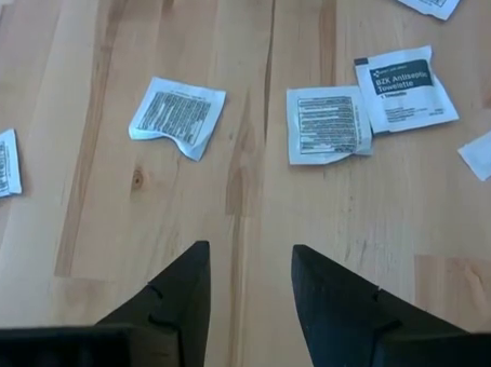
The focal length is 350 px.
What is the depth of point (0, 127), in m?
0.26
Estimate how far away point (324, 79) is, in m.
0.23
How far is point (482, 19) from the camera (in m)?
0.23
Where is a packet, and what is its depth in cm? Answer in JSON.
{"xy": [408, 102], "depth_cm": 21.8}
